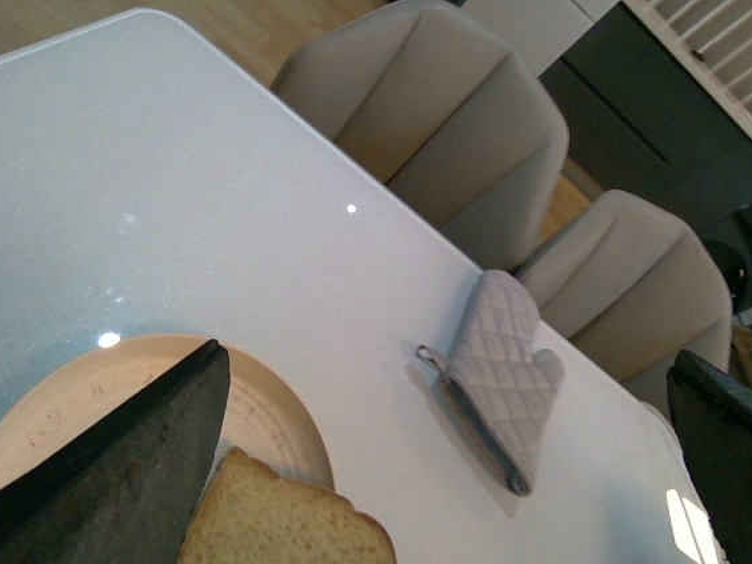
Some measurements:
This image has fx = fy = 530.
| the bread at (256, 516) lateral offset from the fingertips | Left by 4.0 inches. |
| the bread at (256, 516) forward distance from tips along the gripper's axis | 5.4 inches. |
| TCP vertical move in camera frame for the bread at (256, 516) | Down. |
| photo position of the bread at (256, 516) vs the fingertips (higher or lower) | Lower. |
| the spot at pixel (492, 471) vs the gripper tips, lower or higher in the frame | Lower. |
